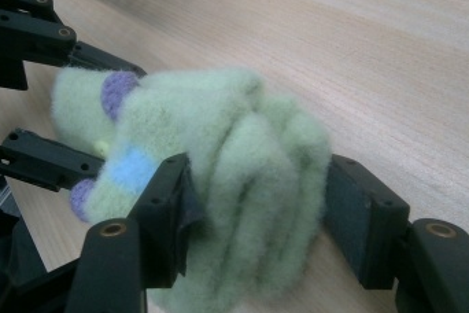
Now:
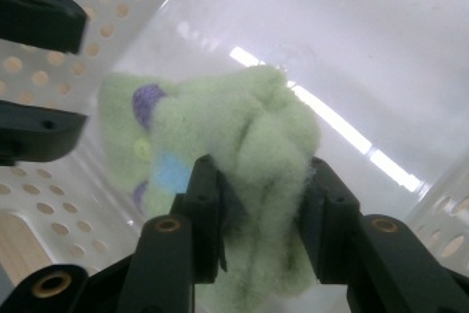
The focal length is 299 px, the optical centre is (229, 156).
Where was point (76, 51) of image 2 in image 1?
moved
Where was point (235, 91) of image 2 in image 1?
moved
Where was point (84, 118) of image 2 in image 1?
moved
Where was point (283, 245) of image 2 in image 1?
moved
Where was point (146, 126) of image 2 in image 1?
moved
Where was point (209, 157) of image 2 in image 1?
moved
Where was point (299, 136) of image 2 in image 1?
moved
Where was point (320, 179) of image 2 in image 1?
on the gripper
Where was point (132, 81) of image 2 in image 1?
moved
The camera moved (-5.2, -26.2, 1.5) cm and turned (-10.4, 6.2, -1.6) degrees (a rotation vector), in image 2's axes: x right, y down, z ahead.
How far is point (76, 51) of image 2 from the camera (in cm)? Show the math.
Same point in image 1: it moved, so can't triangulate
Depth by eye ≈ 12.8 cm
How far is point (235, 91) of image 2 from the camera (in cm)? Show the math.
Same point in image 1: it moved, so can't triangulate
Depth by eye ≈ 8.9 cm
